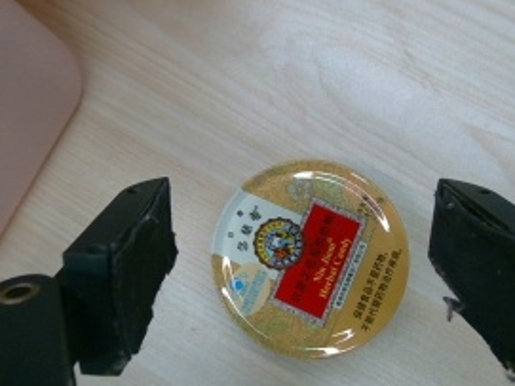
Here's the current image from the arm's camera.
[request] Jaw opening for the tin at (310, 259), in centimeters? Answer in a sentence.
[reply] A grasp on the tin at (310, 259) requires a jaw opening of about 7 centimeters.
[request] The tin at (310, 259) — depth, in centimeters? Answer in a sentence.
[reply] The estimated depth of the tin at (310, 259) from the camera is 14 centimeters.
